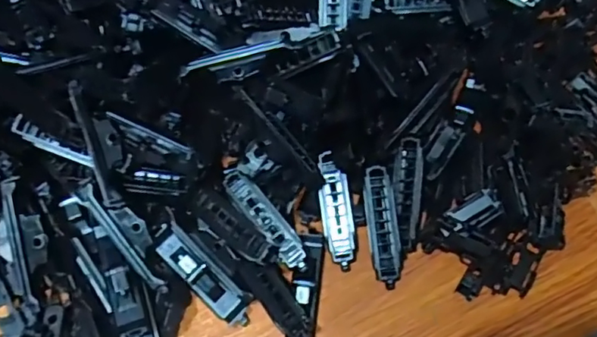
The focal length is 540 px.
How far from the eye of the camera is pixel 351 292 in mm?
350

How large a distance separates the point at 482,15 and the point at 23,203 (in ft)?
1.10

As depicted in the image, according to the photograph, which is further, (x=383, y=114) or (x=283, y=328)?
(x=383, y=114)

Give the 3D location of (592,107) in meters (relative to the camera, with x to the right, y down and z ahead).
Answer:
(0.218, -0.045, 0.399)

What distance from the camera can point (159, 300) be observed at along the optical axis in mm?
334

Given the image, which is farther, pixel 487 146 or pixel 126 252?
pixel 487 146

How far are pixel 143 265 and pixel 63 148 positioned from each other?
8.8 centimetres

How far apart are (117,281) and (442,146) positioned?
22.8 cm

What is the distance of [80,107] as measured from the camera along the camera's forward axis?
32.8 centimetres

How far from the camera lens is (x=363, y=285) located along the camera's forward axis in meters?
0.35

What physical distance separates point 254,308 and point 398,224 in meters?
0.11

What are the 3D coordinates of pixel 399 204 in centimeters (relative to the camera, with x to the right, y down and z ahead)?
(6.8, 2.4, 36.3)

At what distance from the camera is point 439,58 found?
0.39 meters

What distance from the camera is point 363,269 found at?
14.04 inches

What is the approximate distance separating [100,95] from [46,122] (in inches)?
1.52

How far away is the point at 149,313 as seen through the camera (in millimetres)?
322

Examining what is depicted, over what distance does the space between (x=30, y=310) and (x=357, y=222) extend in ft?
0.70

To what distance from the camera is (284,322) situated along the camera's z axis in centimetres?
32.6

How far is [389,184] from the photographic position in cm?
36.3

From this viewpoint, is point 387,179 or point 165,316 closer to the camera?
point 165,316

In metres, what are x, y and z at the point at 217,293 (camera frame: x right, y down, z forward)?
(-0.051, 0.079, 0.341)
